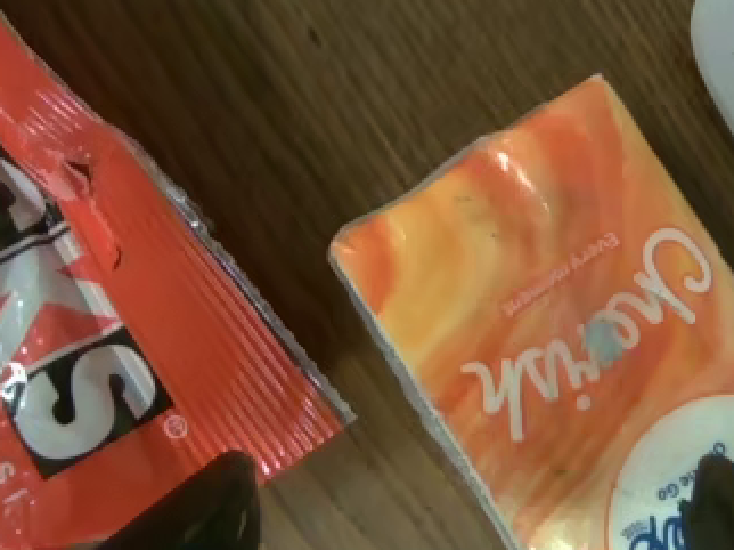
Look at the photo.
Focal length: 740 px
side shift to align with the glossy red plastic snack bag near (23, 348) ... 7 centimetres left
gripper advance needed to reach the glossy red plastic snack bag near (23, 348) ... 2 centimetres
